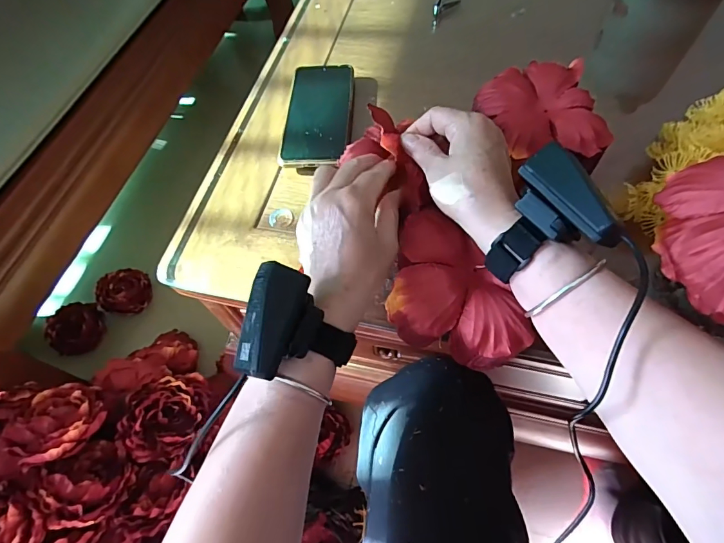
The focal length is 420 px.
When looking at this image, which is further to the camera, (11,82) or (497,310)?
(11,82)

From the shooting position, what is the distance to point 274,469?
258mm

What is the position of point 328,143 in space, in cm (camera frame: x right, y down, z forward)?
(-3.6, -14.0, 46.0)

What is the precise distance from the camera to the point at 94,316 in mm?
924

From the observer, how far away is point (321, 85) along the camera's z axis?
0.50 metres

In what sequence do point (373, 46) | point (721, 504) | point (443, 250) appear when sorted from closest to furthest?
point (721, 504), point (443, 250), point (373, 46)

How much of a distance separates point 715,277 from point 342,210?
22.2cm

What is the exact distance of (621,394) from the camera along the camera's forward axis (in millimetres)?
237

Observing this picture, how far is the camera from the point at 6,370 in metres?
0.67

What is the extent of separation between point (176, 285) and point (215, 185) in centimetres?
11.9

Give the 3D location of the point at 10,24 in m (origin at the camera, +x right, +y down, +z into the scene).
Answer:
(-0.654, -0.462, 0.799)

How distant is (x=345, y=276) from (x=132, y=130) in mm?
746

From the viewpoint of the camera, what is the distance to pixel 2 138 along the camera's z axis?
2.498ft

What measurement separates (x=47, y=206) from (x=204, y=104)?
76.7cm

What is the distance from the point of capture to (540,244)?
261mm

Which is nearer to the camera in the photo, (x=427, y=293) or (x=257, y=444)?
(x=257, y=444)

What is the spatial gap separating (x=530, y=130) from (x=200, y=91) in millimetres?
1280

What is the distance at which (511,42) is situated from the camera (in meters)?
0.56

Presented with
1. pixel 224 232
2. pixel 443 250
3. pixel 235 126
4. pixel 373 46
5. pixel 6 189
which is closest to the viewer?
pixel 443 250

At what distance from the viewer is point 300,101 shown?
489mm

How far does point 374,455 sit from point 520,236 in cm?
25.8

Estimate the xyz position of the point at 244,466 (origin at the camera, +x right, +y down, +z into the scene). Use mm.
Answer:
(-70, 117, 254)

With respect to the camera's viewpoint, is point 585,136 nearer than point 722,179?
No
